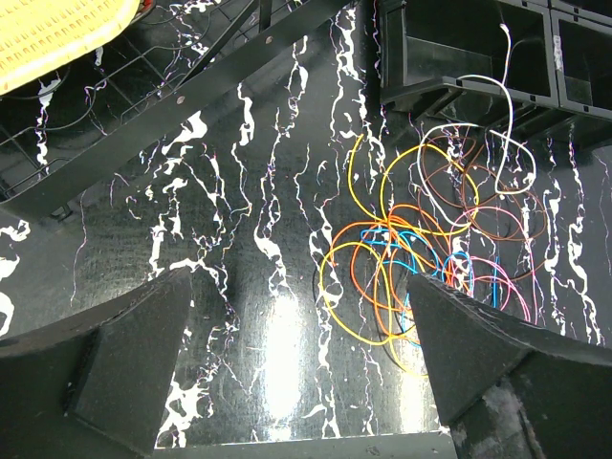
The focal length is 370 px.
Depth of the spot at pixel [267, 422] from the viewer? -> The depth is 0.332 m.
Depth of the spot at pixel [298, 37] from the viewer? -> The depth is 0.359 m.
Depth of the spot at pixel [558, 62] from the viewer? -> The depth is 0.396 m.
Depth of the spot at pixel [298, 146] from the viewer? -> The depth is 0.385 m.
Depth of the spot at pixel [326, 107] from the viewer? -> The depth is 0.401 m.
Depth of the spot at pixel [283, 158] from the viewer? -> The depth is 0.378 m.
